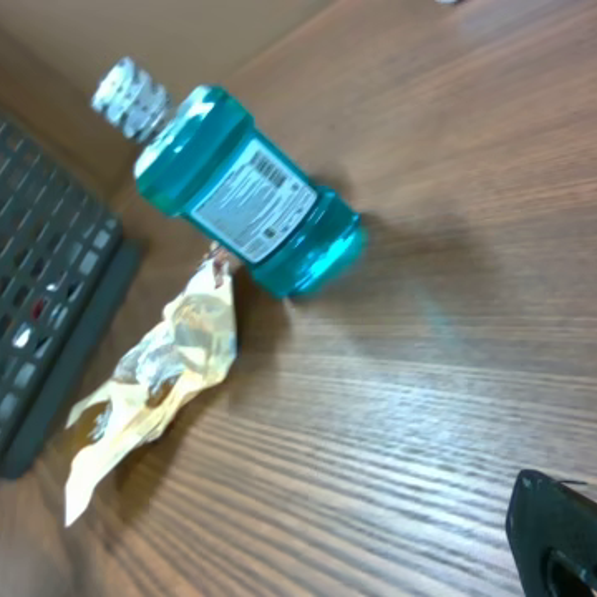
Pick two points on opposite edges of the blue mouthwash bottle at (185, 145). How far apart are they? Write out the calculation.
True size ≈ 17.6 cm
Edge pixels: (108, 73), (328, 277)
Apparent size = √((328 − 108)² + (277 − 73)²) = 300 px
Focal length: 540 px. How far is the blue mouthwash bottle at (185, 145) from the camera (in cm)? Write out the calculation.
Depth = focal length × true size ÷ apparent size = 540 × 17.6 ÷ 300 = 31.7 cm
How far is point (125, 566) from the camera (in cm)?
34.6
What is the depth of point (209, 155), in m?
0.301
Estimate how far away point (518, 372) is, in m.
0.216
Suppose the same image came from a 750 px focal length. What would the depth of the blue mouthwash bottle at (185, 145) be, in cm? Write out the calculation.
Depth = focal length × true size ÷ apparent size = 750 × 17.6 ÷ 300 = 44.0 cm
